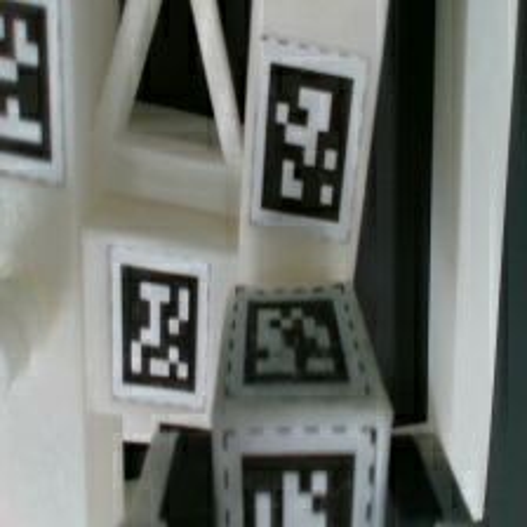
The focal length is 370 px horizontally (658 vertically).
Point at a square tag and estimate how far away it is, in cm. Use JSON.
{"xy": [161, 309], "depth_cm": 10.3}
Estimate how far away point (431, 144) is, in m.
0.191
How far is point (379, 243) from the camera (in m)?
0.201
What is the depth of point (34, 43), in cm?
9.0
